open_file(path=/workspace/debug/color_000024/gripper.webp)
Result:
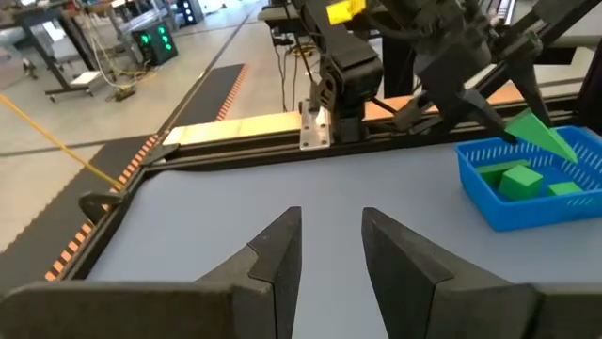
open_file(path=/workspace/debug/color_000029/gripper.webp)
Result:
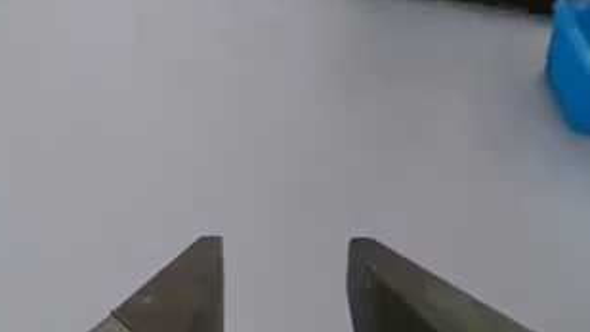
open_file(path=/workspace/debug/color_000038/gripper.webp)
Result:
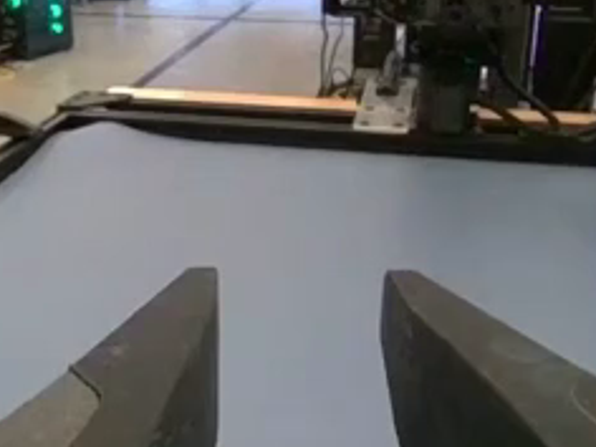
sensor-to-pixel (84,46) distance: 16.3 ft
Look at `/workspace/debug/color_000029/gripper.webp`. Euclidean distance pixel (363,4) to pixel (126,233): 1.1 ft
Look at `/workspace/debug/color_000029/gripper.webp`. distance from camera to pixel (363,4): 1.9 ft
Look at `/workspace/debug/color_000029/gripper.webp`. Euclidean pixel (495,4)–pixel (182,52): 1.0 ft
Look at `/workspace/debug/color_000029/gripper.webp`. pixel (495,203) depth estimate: 1.3 ft
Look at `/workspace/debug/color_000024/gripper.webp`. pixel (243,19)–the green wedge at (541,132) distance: 18.7 ft
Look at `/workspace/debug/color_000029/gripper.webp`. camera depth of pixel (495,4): 2.0 ft
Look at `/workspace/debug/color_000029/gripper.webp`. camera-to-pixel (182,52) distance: 1.6 ft
